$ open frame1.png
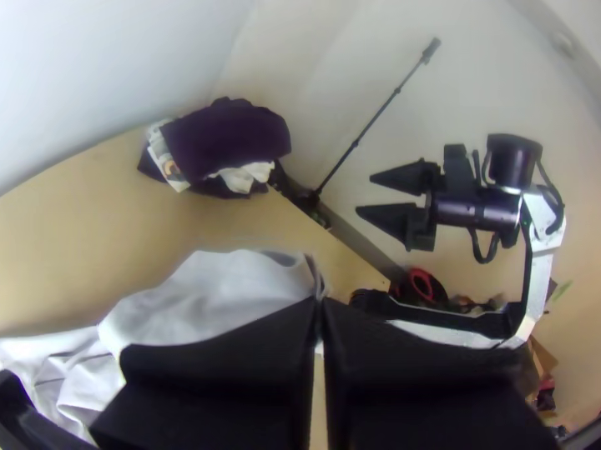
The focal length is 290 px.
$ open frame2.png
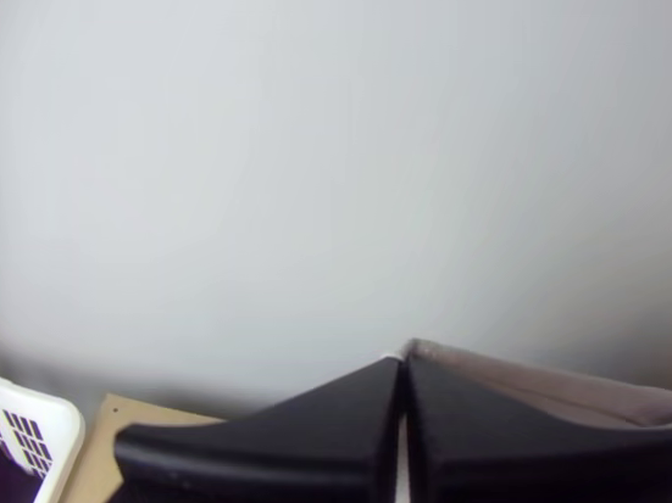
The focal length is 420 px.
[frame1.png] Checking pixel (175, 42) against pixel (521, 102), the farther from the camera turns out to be pixel (521, 102).
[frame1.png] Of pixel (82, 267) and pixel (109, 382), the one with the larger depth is pixel (82, 267).
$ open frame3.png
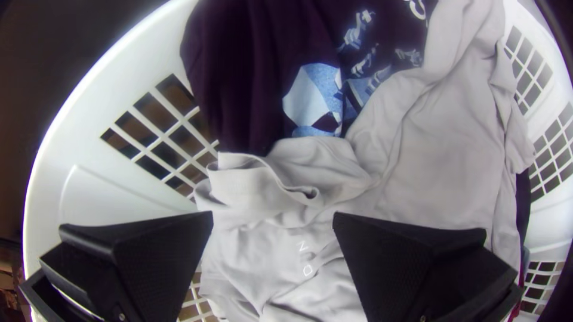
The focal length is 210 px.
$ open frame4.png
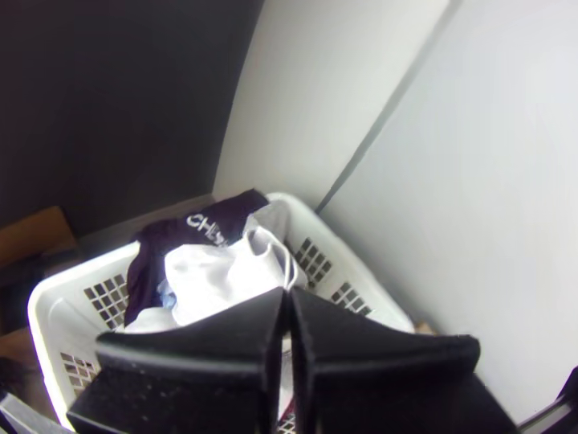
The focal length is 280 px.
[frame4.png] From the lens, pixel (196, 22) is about 65.4 cm away.
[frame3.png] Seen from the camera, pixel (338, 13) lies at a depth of 10.5 cm.
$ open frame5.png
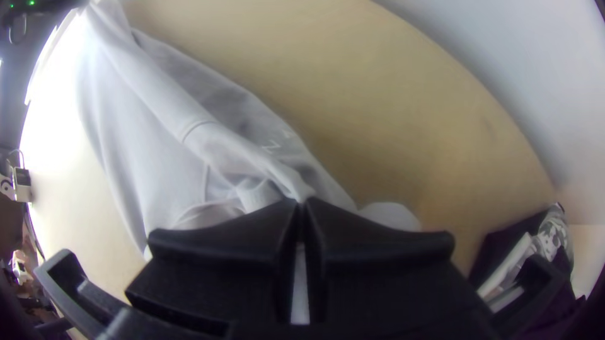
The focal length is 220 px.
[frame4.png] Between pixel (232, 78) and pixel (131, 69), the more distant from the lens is pixel (232, 78).
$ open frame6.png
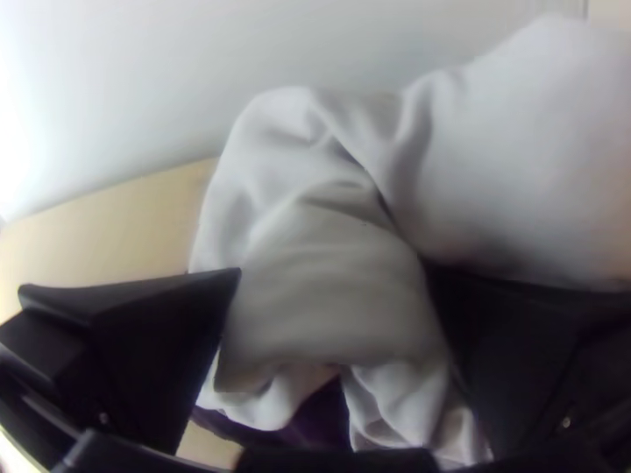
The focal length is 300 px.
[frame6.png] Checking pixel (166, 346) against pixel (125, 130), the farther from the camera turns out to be pixel (125, 130).
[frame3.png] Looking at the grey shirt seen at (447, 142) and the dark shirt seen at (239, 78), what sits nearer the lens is the dark shirt.
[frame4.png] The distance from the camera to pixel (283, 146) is 87.7 cm.
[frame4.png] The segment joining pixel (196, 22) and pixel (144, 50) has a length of 17.5 cm.
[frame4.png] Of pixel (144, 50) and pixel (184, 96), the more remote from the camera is pixel (184, 96).
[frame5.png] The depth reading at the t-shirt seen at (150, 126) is 15.3 cm.
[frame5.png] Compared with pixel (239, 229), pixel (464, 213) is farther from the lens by 8.9 cm.
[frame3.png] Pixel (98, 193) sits 14.2 cm from the camera.
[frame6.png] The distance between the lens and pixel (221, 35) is 31.6 cm.
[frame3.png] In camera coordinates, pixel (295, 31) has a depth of 10.5 cm.
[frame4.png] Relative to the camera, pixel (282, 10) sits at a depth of 67.8 cm.
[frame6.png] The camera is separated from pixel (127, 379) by 5.0 cm.
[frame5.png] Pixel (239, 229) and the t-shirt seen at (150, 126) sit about 15.3 cm from each other.
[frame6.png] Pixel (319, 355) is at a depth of 7.7 cm.
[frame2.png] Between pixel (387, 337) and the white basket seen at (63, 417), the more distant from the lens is pixel (387, 337).
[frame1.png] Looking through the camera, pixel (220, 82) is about 98.5 cm away.
